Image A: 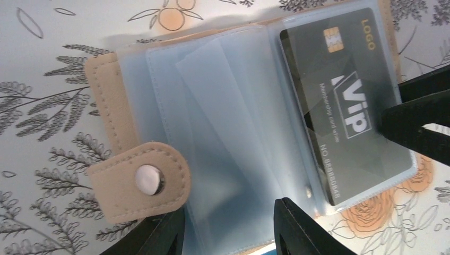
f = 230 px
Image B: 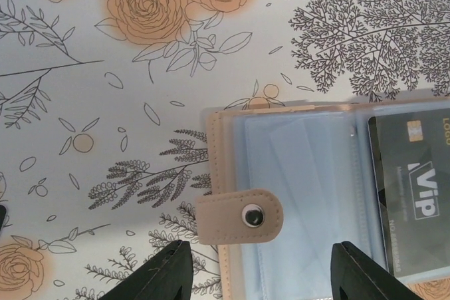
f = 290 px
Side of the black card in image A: right.
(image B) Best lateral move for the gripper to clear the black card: left.
